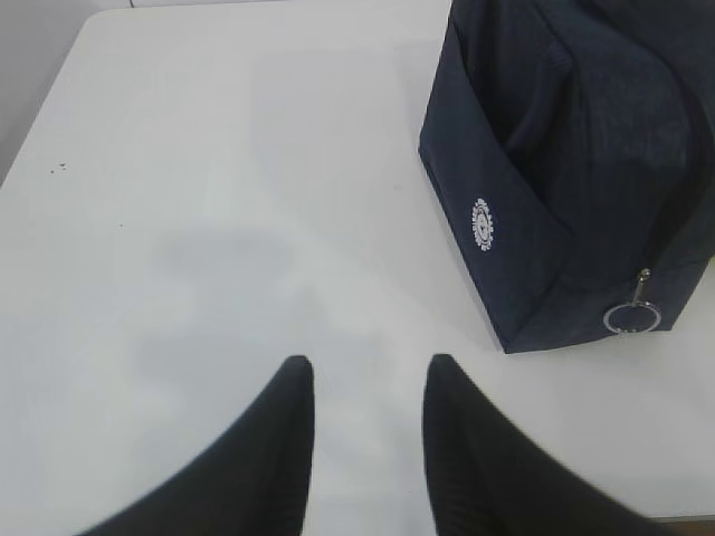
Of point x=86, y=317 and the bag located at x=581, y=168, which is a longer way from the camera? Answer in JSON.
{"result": "point x=86, y=317"}

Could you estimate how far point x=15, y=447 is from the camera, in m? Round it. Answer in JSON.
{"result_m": 0.31}

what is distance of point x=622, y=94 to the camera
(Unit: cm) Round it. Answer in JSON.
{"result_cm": 23}

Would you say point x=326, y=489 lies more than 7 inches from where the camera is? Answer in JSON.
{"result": true}

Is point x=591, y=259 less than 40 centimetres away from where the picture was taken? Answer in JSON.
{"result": true}

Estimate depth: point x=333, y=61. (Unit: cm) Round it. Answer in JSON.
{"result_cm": 55}

